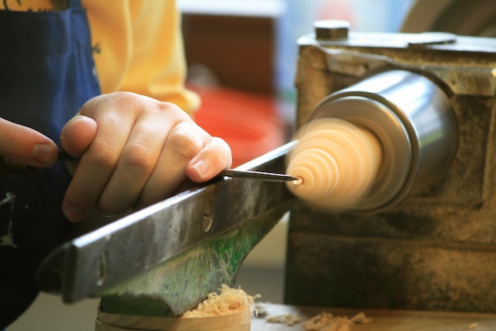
Question: Q: distance between the spinning wooden piece near <333, 163> and the sawdust pile near <223, 302>, in cm? Just the number.
Answer: 10.1

Question: For the metal cylinder, is its width over 10 centimetres? Reply YES or NO.
Answer: NO

Question: Would the spinning wooden piece make it through a 3 centimetres-wide passage? Reply YES or NO.
Answer: NO

Question: Looking at this photo, what's the depth of the metal cylinder, in cm? Just the number.
Answer: 68.1

